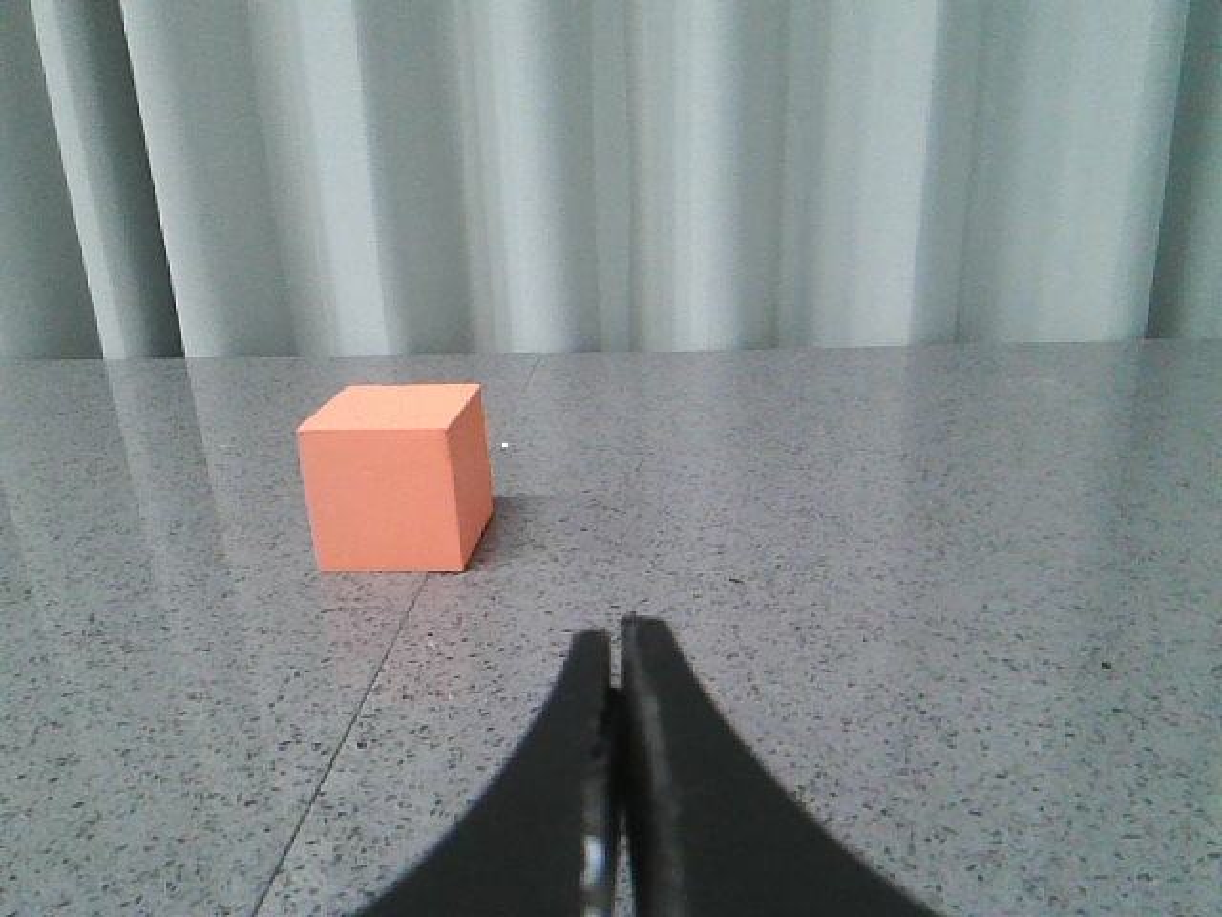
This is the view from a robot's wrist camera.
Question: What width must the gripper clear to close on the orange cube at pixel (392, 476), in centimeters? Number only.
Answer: 8.2

